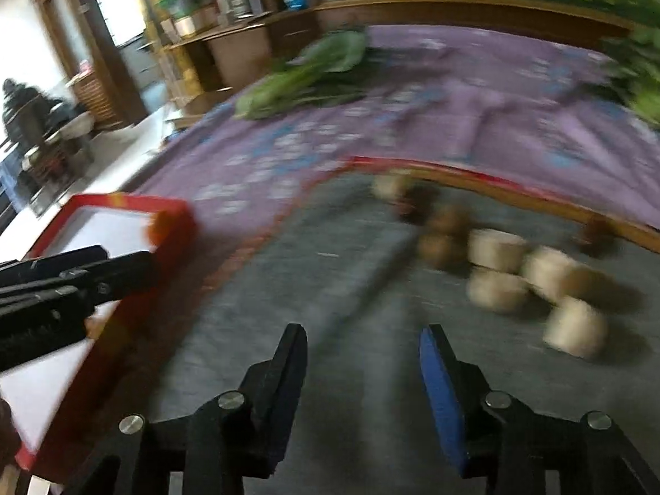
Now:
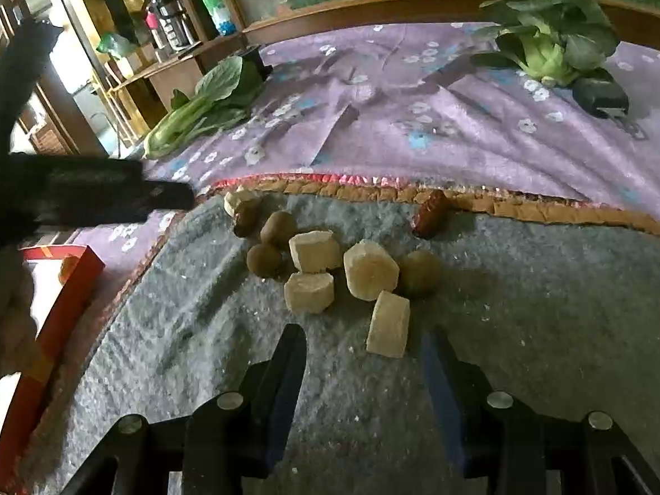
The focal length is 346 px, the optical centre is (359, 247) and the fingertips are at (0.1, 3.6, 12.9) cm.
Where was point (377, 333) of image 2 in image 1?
[577, 336]
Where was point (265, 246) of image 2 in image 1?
[443, 237]
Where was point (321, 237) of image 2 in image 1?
[513, 238]
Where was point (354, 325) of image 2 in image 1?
[529, 323]
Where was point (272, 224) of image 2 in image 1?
[451, 215]
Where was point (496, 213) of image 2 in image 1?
[638, 241]
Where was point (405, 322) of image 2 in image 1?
[601, 328]
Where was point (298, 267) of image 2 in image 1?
[483, 264]
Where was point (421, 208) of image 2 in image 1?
[584, 226]
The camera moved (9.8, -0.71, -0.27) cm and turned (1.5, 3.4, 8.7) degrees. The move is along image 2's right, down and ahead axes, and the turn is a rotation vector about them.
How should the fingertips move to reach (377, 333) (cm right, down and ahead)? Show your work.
Match in image 1: (577, 336)
Lens distortion: too large to triangulate
Estimated depth ≈ 15.0 cm
Right of the camera = (x - centre x) * depth / focal length = (377 - 359) * 15.0 / 346 = 0.8 cm
Down from the camera = (y - centre y) * depth / focal length = (333 - 247) * 15.0 / 346 = 3.7 cm
From the fingertips = (right, down, depth) - fingertips = (0.8, 3.7, 15.0) - (0.1, 3.6, 12.9) = (0.7, 0.1, 2.1) cm
Between the fingers? no
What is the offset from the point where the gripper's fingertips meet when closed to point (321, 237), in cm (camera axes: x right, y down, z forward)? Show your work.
Match in image 1: (513, 238)
Lens distortion: small
Without the rotation = (513, 238) rotated by (-1.5, -3.4, -8.7) degrees = (487, 226)
Disparity in x = 487 - 321 = 166 px
Pixels from centre = 487 - 359 = 128 px
Depth = (focal length * move right - pixels from centre * move ahead) / disparity = (346 * 9.8 - 128 * (-0.27)) / 166 = (3390.8 - (-34.56)) / 166 = 3425.36 / 166 = 20.6 cm
Right of the camera = (x - centre x) * depth / focal length = (321 - 359) * 20.6 / 346 = -2.3 cm
Down from the camera = (y - centre y) * depth / focal length = (237 - 247) * 20.6 / 346 = -0.6 cm
From the fingertips = (right, down, depth) - fingertips = (-2.3, -0.6, 20.6) - (0.1, 3.6, 12.9) = (-2.4, -4.2, 7.7) cm
Between the fingers? no
